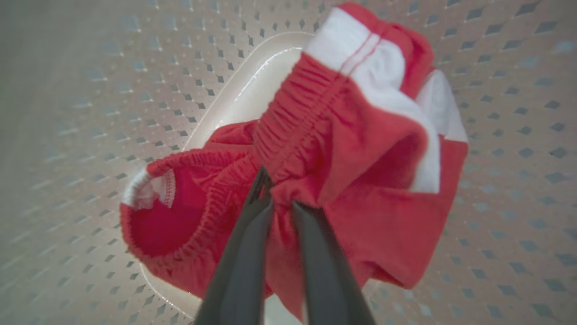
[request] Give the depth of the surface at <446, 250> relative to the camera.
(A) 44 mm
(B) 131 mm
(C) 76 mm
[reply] B
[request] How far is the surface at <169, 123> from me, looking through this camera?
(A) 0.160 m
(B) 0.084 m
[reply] A
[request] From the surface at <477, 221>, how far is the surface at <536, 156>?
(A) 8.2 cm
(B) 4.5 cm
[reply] B
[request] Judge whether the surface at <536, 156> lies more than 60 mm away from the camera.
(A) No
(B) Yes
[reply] B
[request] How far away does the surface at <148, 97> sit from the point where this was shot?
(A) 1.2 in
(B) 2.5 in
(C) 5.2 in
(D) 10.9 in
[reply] C
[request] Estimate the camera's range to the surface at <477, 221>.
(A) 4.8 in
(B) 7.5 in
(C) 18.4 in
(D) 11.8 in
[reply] A
